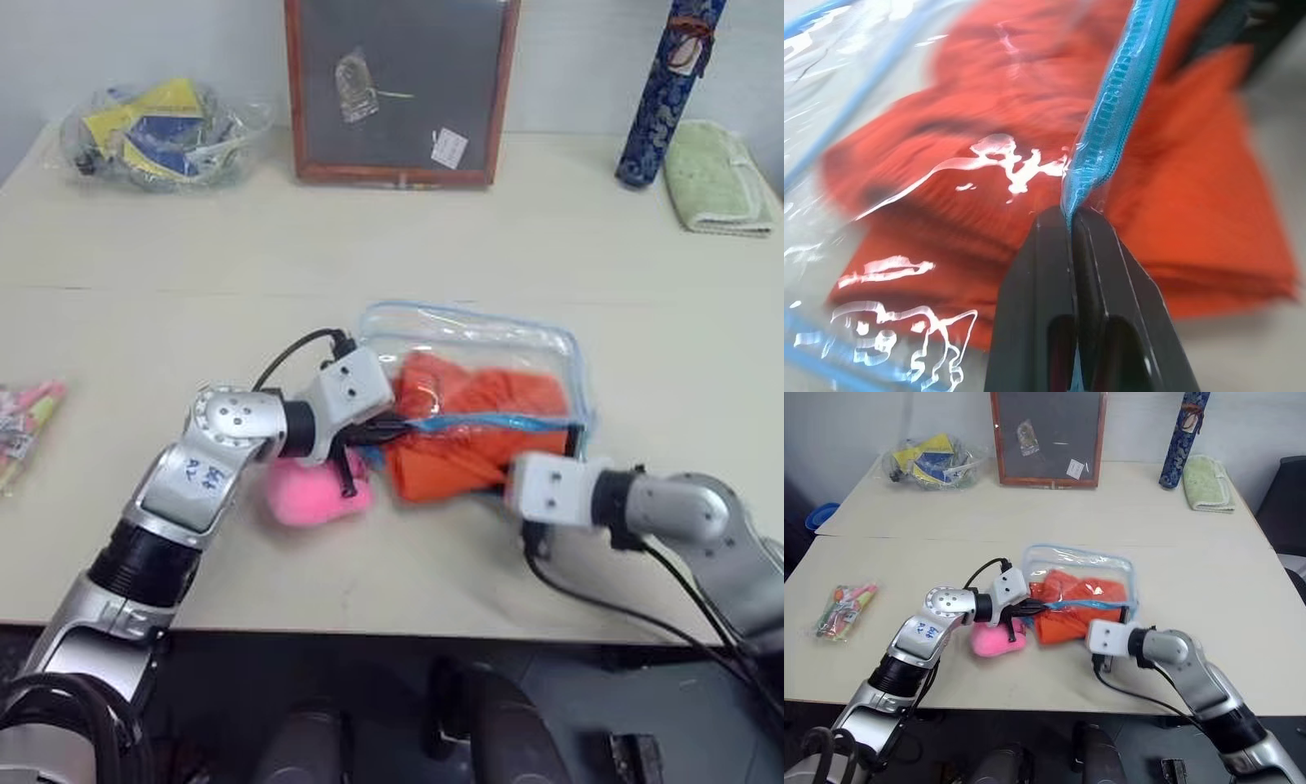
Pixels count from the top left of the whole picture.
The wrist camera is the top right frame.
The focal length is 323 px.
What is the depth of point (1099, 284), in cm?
6.2
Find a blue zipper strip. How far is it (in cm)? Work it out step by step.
Location: (1115, 113)
Edge pixels: (1095, 102), (1136, 119)
Apparent size = sqrt((1136 - 1095)^2 + (119 - 102)^2) = 44 px
Physical size ≈ 1.3 cm
Distance = focal length * physical size / apparent size = 323 * 1.3 / 44 = 9.5 cm
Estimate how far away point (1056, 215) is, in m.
0.081
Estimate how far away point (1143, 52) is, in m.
0.095
